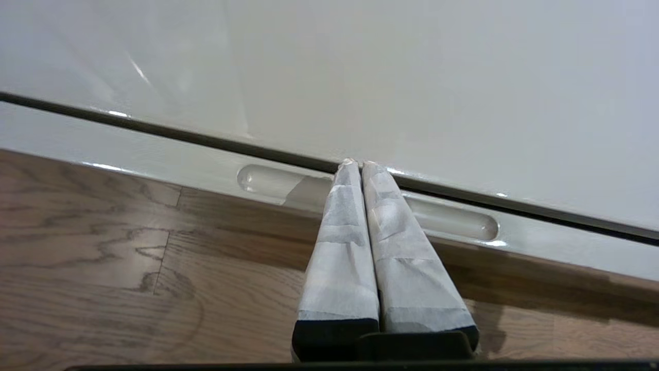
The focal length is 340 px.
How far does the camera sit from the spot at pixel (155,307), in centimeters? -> About 67.0 cm
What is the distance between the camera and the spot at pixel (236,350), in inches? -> About 26.8 in
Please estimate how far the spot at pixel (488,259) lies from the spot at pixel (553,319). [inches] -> About 8.6 in
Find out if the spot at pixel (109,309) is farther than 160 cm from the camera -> No
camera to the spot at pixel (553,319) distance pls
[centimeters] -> About 81.4 cm
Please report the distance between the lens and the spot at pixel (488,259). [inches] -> About 32.0 in
